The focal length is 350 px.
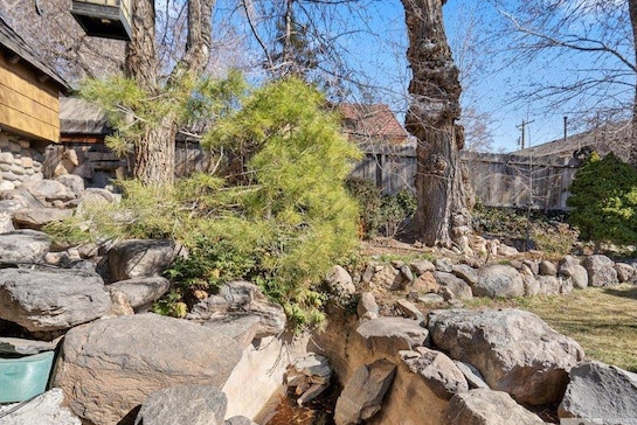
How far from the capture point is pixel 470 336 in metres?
2.92

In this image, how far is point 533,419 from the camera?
2.08 m

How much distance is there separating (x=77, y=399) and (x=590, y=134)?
833 cm

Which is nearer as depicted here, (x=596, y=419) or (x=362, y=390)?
(x=596, y=419)

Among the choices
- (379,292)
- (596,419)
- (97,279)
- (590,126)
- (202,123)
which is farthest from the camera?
(590,126)

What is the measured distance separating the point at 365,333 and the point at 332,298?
77 centimetres

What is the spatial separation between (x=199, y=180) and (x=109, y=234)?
0.86 metres

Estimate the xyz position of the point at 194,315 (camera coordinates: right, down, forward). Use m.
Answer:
(-1.09, 0.91, 3.10)

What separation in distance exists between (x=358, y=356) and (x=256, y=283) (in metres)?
1.28

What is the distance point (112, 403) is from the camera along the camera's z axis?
2.17 m

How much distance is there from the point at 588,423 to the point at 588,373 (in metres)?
0.31

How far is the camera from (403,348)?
120 inches

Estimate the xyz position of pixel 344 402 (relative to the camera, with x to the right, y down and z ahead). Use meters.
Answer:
(0.23, 1.72, 3.27)

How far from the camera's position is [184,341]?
239cm

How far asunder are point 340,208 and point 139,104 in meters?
2.23

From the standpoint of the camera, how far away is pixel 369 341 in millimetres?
3350

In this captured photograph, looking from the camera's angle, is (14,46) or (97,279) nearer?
(97,279)

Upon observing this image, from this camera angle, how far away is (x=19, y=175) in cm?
454

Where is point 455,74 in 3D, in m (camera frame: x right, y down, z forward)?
(2.20, -2.24, 5.71)

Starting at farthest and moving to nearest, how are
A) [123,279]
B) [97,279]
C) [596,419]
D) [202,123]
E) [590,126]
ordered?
[590,126] > [202,123] > [123,279] > [97,279] > [596,419]

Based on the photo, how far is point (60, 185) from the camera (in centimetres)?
455

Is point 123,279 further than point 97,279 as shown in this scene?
Yes

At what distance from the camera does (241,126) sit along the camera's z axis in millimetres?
3228
